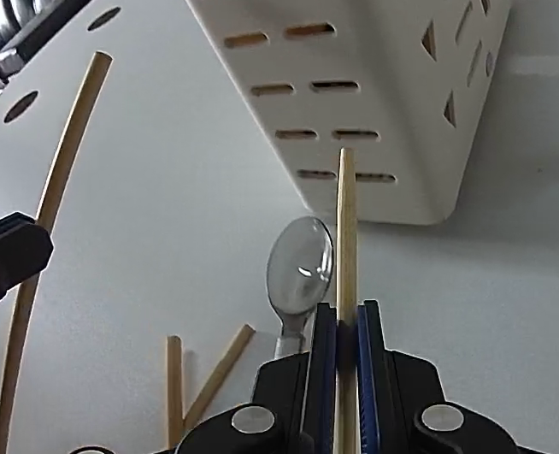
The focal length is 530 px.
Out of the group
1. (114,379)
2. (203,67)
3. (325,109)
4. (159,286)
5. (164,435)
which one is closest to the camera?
(325,109)

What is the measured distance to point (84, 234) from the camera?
339 millimetres

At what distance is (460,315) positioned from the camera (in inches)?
7.62

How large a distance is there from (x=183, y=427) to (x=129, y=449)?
0.031m

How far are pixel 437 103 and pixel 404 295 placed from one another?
0.079 m

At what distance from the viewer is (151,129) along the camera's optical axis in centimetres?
38.9

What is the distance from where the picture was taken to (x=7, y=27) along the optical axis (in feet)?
7.902

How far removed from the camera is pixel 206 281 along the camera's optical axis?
10.42 inches

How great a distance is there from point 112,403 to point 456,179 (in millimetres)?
193

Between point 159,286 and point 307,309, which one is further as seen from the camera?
point 159,286

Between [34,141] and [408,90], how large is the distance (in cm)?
43.3

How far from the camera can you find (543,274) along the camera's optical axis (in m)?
0.187

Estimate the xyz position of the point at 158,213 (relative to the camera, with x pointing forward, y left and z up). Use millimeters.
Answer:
(317, 74, 8)

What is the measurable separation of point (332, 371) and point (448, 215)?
0.133 meters

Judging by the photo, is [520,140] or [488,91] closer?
[520,140]

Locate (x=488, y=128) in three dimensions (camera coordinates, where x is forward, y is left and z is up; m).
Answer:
(0.248, -0.105, 0.049)

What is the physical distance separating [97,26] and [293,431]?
695mm

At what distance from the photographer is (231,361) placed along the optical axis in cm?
22.6

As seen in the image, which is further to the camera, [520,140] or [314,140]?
[520,140]

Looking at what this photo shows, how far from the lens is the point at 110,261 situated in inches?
12.16

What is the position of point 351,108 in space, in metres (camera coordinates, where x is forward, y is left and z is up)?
(0.183, -0.025, 0.042)

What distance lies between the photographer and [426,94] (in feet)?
0.594

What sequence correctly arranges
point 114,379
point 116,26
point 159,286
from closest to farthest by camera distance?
point 114,379, point 159,286, point 116,26
